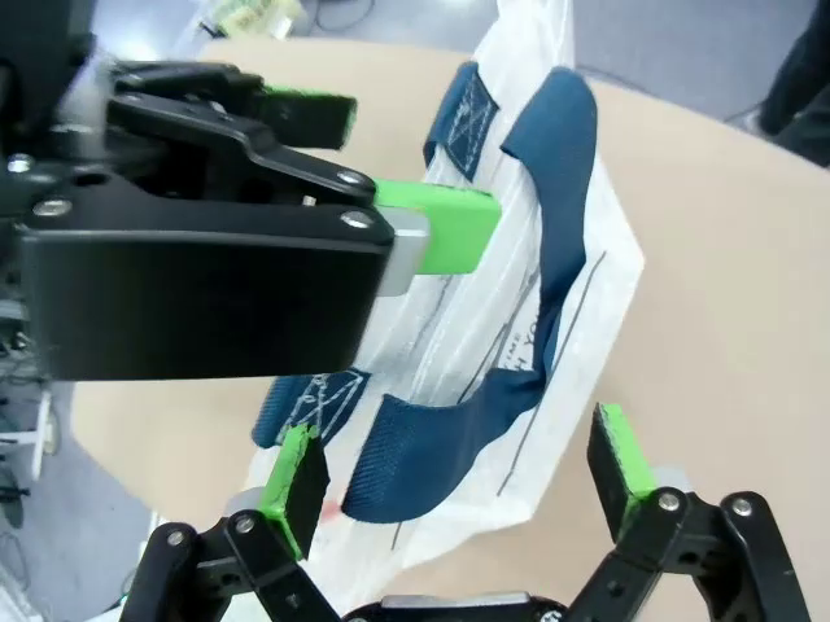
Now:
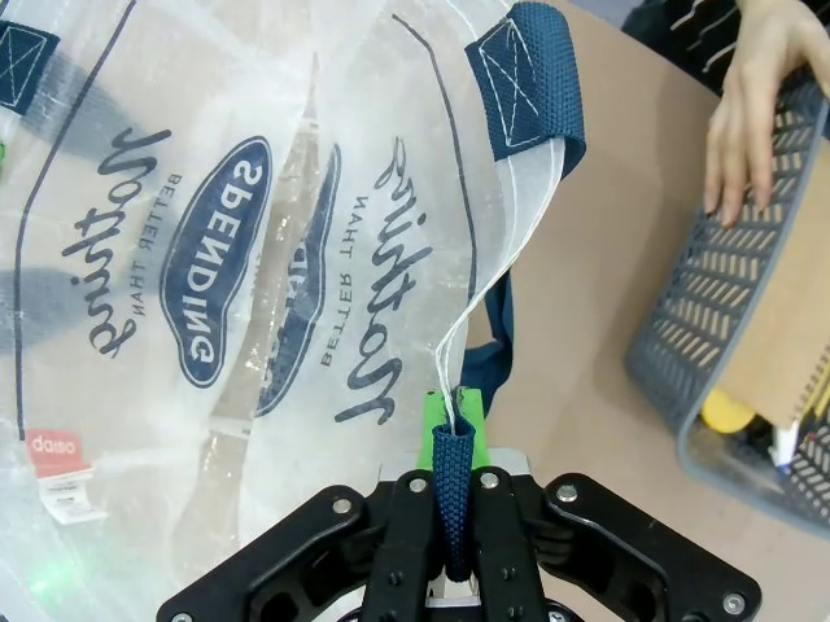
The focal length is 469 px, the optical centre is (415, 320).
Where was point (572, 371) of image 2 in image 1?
[663, 412]
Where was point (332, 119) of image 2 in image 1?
hidden
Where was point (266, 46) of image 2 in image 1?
hidden
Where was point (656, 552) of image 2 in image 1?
on the gripper
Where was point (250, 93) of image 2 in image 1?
hidden
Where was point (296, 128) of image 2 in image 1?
hidden
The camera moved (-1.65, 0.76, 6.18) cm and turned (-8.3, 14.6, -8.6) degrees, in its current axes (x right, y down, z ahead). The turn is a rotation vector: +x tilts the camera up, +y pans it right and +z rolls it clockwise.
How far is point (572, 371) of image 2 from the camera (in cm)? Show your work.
Same point in image 1: (663, 412)
Lens distortion: too large to triangulate
Depth by eye ~ 34.5 cm
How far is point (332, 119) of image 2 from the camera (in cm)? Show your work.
Same point in image 1: hidden, so can't triangulate
Depth by eye ~ 22.2 cm
